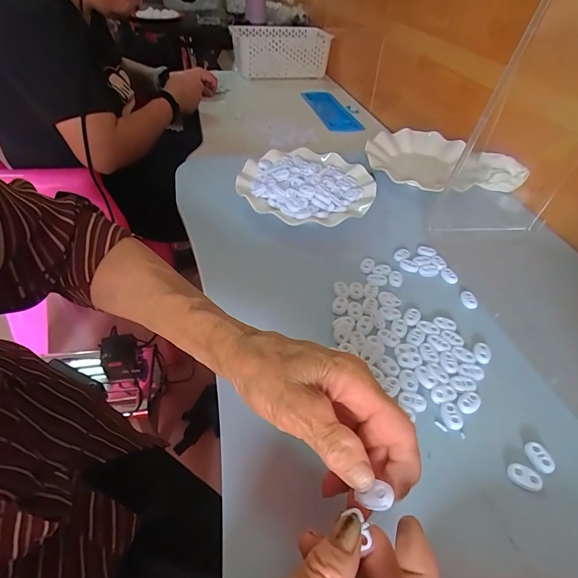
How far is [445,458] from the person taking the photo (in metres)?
0.28

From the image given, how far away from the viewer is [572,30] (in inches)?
15.54

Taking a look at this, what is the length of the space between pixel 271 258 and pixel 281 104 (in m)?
0.88

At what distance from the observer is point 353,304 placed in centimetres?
38.6

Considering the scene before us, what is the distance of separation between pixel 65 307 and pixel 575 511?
1.76 m

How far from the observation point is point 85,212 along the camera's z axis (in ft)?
1.10

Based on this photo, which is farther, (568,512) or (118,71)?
(118,71)

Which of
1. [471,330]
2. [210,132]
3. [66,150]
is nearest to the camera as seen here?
[471,330]

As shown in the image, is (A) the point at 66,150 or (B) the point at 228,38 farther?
(B) the point at 228,38

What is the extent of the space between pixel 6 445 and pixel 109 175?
582 millimetres

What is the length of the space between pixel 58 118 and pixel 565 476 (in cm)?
87.6

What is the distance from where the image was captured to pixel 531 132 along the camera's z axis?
0.57 meters

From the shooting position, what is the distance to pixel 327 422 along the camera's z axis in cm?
20.3

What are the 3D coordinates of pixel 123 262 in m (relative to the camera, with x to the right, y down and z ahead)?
(-0.131, -0.021, 0.300)

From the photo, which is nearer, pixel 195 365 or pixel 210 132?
pixel 210 132

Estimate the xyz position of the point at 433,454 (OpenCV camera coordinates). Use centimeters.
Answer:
(10.7, 12.3, 28.2)

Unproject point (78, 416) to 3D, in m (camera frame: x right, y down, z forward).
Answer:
(-0.220, 0.133, 0.396)

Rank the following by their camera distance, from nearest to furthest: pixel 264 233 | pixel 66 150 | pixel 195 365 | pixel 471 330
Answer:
pixel 471 330, pixel 264 233, pixel 66 150, pixel 195 365

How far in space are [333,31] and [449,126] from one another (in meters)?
0.75

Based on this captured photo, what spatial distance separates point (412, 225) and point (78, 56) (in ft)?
2.32

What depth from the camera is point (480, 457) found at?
0.28 metres

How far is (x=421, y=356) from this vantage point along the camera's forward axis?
1.119 feet

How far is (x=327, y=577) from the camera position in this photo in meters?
0.17
